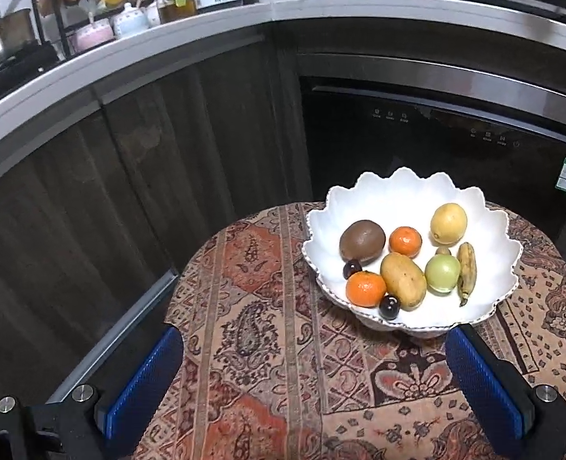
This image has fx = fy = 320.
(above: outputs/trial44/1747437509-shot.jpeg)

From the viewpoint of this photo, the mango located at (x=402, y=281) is 36 cm away.
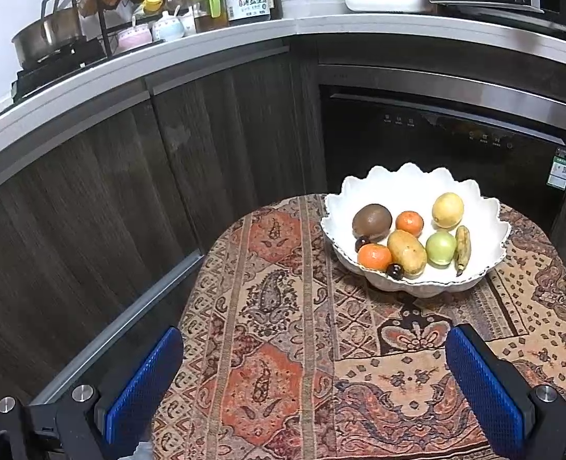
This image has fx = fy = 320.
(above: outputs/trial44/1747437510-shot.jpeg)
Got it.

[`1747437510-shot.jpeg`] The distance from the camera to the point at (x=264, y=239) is 54 cm.
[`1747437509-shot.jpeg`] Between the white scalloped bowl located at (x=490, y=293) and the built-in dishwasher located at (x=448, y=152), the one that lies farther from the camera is the built-in dishwasher.
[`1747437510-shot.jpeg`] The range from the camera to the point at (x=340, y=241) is 46 cm.
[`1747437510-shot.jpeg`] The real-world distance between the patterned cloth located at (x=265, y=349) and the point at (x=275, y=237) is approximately 22 cm.
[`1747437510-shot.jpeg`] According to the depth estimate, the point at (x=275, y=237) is 54 cm from the camera.
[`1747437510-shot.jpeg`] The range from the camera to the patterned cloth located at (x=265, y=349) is 38 cm.
